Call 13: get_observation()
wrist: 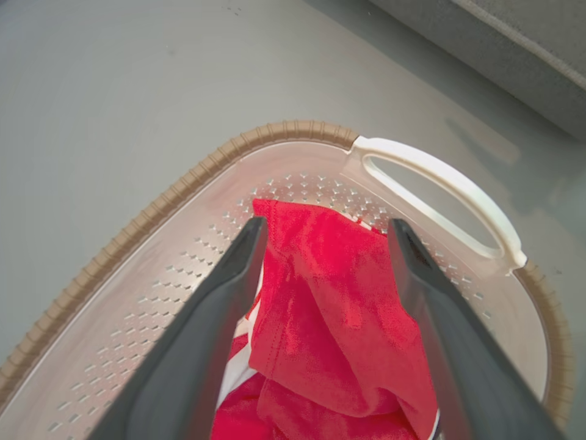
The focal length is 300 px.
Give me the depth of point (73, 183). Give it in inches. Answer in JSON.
{"result_in": 12.4}

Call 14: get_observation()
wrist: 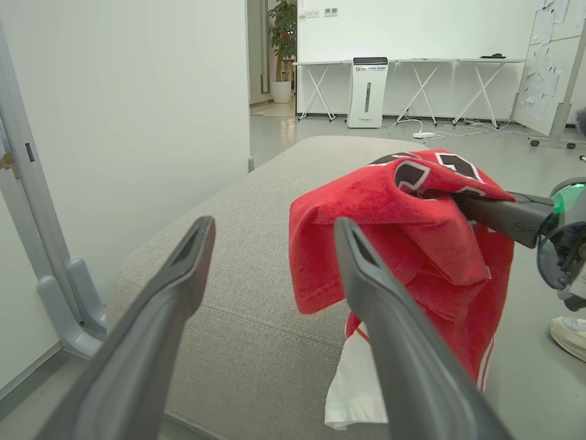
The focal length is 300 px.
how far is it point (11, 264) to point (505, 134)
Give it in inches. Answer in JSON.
{"result_in": 128.8}

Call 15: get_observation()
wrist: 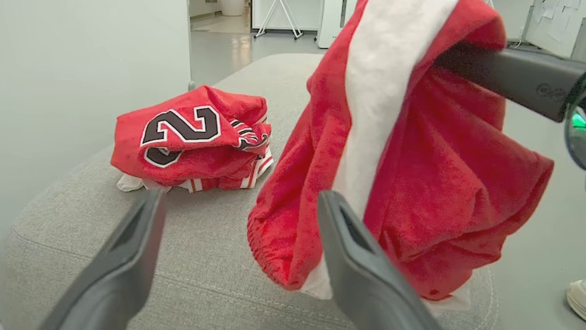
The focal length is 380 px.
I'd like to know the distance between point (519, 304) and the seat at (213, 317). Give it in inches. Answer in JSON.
{"result_in": 27.5}

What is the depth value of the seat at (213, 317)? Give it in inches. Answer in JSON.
{"result_in": 12.3}

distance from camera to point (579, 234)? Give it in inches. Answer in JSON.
{"result_in": 40.4}

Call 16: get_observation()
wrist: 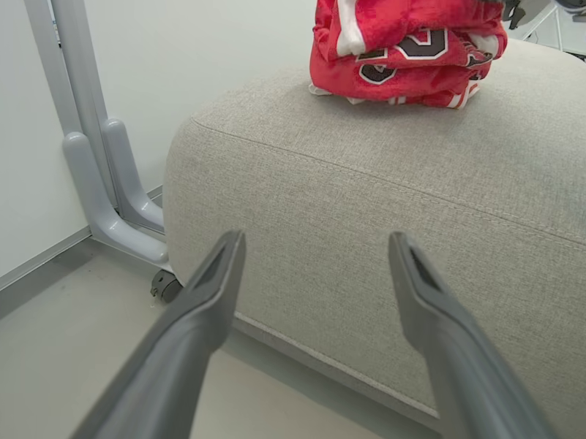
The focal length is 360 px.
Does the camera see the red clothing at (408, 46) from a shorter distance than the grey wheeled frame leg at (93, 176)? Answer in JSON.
{"result": true}

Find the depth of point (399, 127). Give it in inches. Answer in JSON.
{"result_in": 12.5}

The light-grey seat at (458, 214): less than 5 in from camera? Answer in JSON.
{"result": false}

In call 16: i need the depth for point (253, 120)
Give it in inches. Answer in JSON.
{"result_in": 13.5}

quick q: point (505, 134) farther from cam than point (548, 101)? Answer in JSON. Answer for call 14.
{"result": true}

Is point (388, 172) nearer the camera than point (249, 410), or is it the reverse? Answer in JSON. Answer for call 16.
{"result": "point (388, 172)"}

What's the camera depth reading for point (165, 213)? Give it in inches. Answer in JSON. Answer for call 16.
{"result_in": 16.1}

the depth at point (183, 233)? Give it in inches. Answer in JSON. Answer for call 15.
{"result_in": 14.0}

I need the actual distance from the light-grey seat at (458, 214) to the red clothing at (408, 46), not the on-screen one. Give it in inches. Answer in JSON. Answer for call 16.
{"result_in": 5.8}

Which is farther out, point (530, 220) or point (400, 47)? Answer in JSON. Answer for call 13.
{"result": "point (400, 47)"}

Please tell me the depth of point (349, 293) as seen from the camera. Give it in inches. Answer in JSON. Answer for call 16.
{"result_in": 12.3}

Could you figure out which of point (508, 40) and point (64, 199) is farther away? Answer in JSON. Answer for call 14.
{"result": "point (508, 40)"}

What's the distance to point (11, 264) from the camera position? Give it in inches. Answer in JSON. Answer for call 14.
{"result_in": 18.7}

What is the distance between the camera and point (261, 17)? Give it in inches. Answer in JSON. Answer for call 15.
{"result_in": 148.8}

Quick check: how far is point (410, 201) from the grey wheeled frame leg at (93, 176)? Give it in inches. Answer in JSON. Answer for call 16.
{"result_in": 18.9}

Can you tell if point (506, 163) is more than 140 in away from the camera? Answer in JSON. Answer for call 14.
{"result": false}

